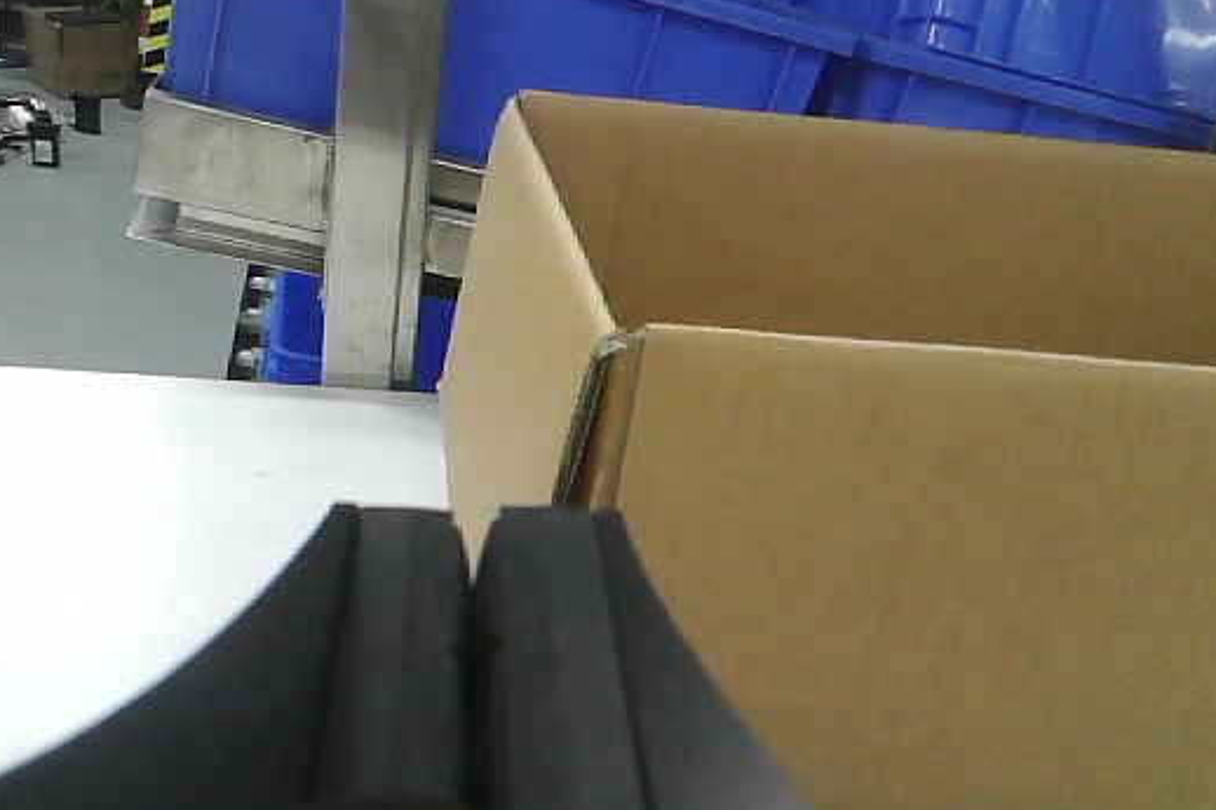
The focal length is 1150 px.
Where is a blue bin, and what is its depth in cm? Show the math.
Position in the image: (890, 83)
Edge pixels: (829, 76), (1150, 106)
Size in the image = √((1150 - 829)² + (106 - 76)²) = 322 px
Actual size ≈ 22.6 cm
Depth = focal length · actual size / size in the image = 1150 · 22.6 / 322 = 80.7 cm
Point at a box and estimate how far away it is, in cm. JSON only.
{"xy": [886, 379], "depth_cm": 26.0}
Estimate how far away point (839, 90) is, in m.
0.86
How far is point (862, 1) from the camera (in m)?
0.88
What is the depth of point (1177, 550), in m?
0.28
